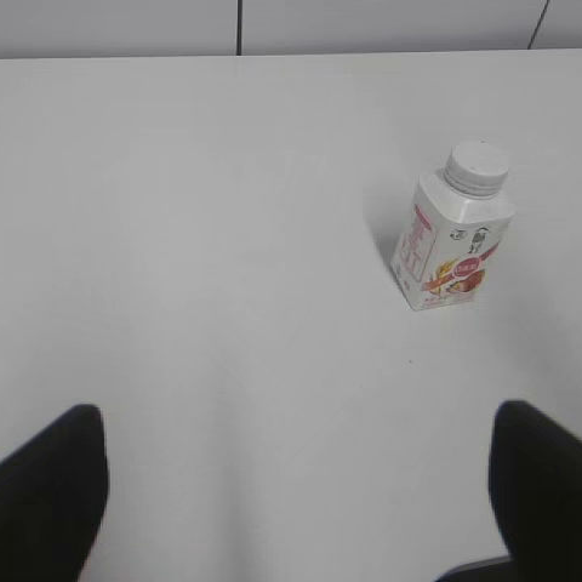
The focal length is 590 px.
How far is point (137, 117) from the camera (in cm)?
55.6
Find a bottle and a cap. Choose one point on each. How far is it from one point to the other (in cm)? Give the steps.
Bottle: at (451, 240), depth ~ 36.0 cm
Cap: at (474, 169), depth ~ 33.9 cm
Difference across the image ~ 4.0 cm
Depth difference = 36.0 - 33.9 = 2.1 cm
Total distance = sqrt(difference across the image**2 + depth difference**2) = sqrt(4.0**2 + 2.1**2) = 4.5 cm
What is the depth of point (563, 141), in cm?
57.4
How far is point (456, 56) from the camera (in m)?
0.68
